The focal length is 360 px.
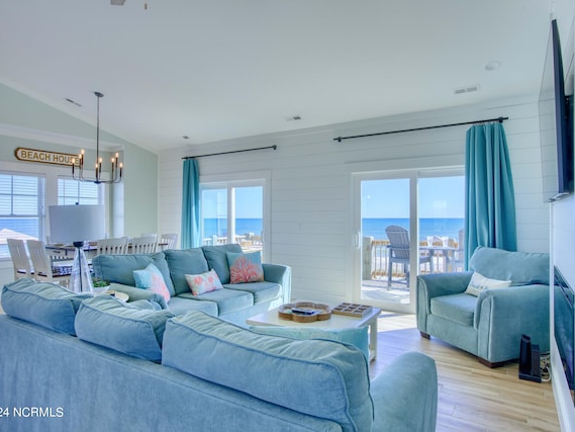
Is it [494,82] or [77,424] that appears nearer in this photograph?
[77,424]

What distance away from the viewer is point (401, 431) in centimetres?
115

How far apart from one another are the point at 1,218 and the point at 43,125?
1560mm

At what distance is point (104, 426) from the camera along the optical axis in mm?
1323

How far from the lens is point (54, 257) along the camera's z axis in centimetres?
478

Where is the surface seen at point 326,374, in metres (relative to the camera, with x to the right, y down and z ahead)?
(0.10, 0.39, 0.88)

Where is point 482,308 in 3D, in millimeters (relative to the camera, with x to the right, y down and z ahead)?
(1696, 799, 3072)

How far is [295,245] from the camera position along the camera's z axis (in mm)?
5522

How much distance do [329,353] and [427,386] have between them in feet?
2.54

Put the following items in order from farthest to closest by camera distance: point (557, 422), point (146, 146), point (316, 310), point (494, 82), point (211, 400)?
point (146, 146) > point (494, 82) > point (316, 310) > point (557, 422) > point (211, 400)

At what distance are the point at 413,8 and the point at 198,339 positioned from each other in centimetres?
290

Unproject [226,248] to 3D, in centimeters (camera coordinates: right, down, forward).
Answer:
(-76, 41, 456)

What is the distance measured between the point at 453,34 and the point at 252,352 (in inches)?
125

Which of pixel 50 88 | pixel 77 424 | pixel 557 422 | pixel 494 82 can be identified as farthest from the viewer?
pixel 50 88

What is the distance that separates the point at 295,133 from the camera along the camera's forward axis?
550cm

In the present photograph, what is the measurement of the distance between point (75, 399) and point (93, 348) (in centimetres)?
24

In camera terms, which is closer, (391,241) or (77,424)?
(77,424)

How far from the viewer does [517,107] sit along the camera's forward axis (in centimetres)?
391

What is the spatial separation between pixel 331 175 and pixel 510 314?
2874 mm

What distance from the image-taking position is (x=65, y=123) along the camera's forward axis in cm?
596

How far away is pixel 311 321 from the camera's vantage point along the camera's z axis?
2875 mm

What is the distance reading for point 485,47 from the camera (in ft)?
10.3

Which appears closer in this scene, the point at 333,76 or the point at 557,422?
the point at 557,422
